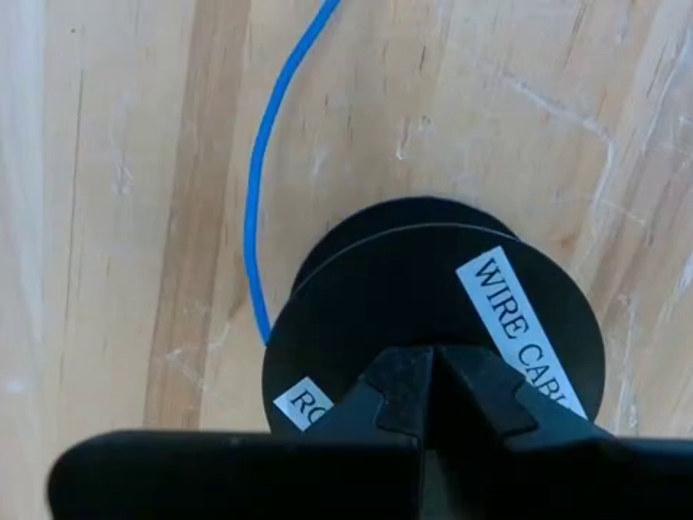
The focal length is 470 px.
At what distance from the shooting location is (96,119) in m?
0.110

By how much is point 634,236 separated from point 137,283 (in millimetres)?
125

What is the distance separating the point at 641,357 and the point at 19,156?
16.5 centimetres

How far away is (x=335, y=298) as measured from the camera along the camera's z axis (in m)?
0.095

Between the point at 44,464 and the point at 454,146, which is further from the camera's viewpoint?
the point at 44,464

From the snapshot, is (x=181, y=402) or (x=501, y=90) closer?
(x=501, y=90)

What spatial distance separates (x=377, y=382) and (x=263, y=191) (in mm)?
59

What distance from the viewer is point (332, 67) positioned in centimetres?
10.6

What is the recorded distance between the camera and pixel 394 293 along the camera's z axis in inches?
3.66

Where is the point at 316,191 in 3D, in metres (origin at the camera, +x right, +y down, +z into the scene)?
(-0.007, -0.016, 0.113)

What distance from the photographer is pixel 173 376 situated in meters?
0.126

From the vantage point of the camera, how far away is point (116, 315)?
122 mm

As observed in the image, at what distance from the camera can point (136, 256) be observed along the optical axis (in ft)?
0.387

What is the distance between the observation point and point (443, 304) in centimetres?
9.2

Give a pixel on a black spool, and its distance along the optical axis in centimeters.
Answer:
(436, 325), 9.3 centimeters

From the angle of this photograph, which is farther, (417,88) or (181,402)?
(181,402)

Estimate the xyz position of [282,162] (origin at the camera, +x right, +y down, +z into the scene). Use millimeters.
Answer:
(-15, -23, 111)

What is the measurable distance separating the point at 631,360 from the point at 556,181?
54 mm
